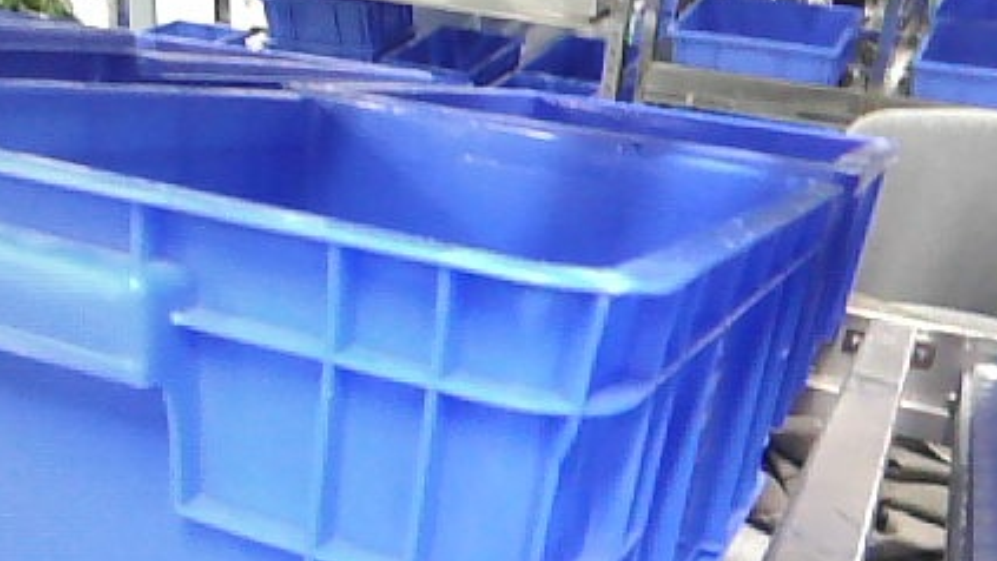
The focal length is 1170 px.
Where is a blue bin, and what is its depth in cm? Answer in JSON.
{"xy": [764, 36], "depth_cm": 234.1}
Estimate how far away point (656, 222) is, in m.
0.604
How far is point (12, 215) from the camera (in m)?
0.285
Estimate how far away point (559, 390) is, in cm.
24.9
